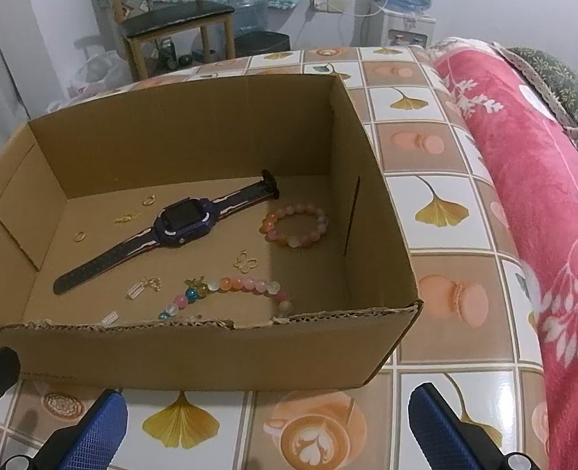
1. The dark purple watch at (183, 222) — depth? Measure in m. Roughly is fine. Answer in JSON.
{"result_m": 0.29}
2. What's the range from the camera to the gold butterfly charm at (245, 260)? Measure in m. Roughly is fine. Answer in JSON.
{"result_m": 0.28}
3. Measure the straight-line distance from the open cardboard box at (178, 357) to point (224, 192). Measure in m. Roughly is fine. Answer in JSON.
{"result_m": 0.20}
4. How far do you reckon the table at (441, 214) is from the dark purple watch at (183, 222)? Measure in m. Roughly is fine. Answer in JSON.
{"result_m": 0.23}
